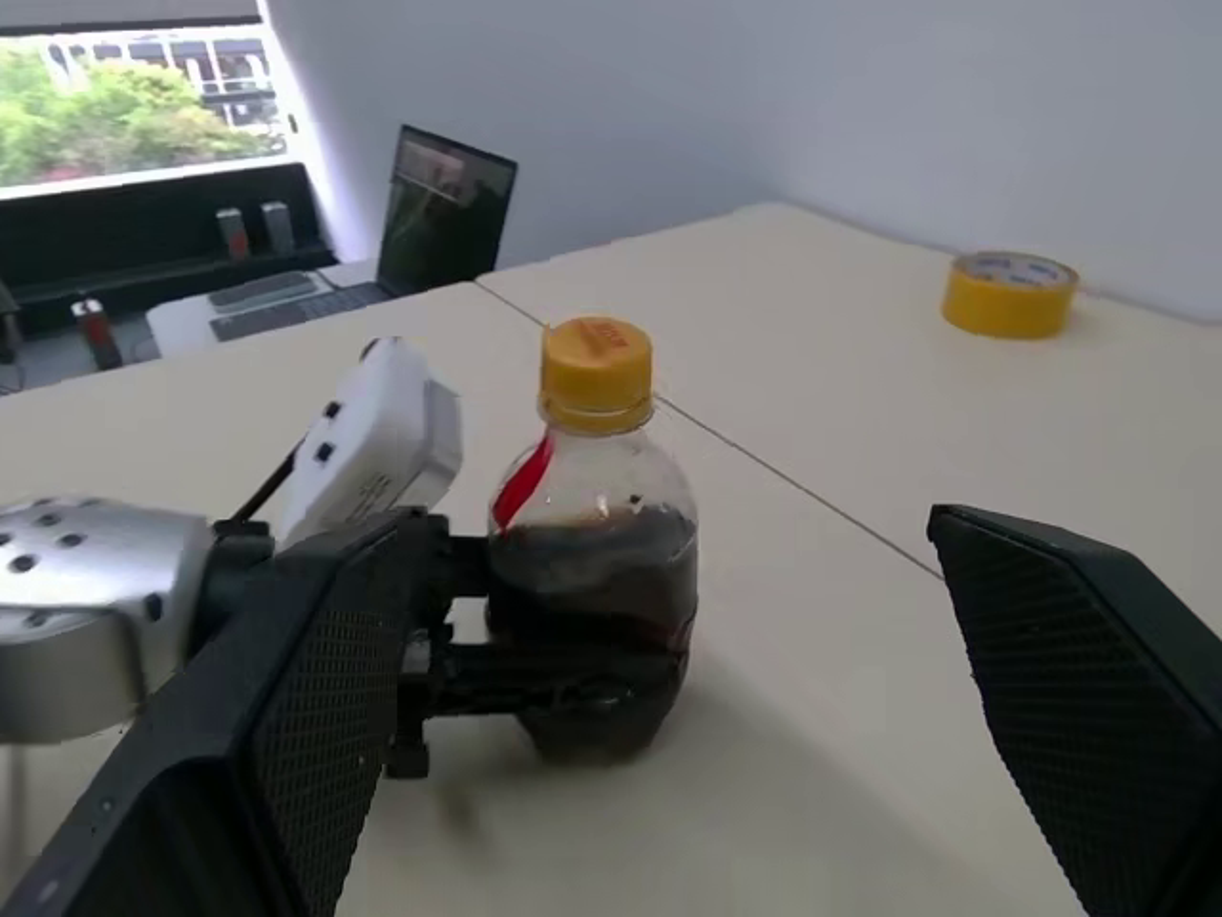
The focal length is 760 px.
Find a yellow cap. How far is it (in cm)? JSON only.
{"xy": [596, 386], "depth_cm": 18.9}
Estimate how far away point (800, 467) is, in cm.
40.9
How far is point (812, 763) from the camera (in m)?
0.259
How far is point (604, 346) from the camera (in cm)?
19.4
